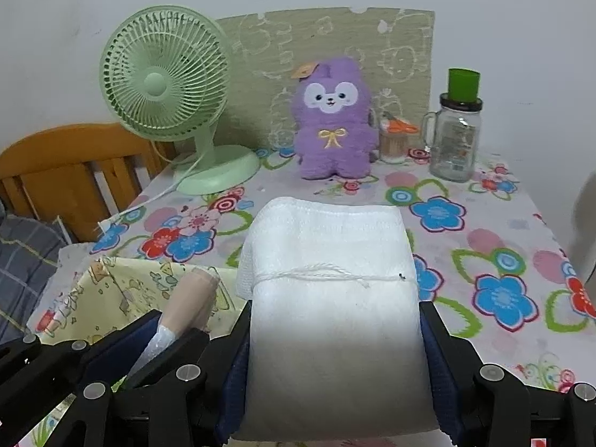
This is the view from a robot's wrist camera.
Does a leftward nudge carry the green desk fan away from the centre or toward the centre of the image?
away from the centre
If this photo were rotated 360 degrees, which side would the green desk fan be on, right or left?
left
Taking image rows numbered from the top, is the row of the green desk fan minus the row of the purple plush toy negative or positive?
negative
Turn the image upside down: which of the green desk fan or the purple plush toy would now appear lower?
the green desk fan
When carrying the purple plush toy past obstacles, does the arm need less clearance than with the white fluffy cloth at (337,357)?
no
Could a hand that only just wraps around the white fluffy cloth at (337,357) manage to wrap around the purple plush toy?
no
